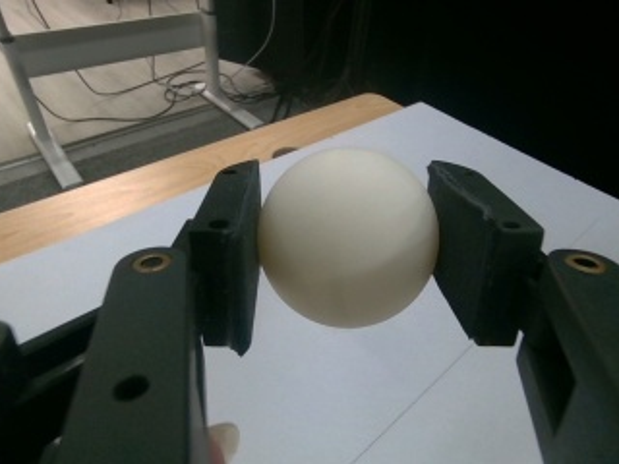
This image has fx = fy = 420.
Input: depth of pixel column 105, row 39
Tell me briefly.
Output: The estimated depth of pixel column 105, row 39 from the camera is 1631mm.
Input: Measure how much further back pixel column 327, row 37 is relative to pixel column 412, row 113. Tell me briefly.
Output: Taking pixel column 412, row 113 as the reference, pixel column 327, row 37 is farther away by 1142mm.
Input: From where this photo was taken, how far away is pixel column 403, row 445? Tell me briefly.
Output: The range from the camera to pixel column 403, row 445 is 269mm.
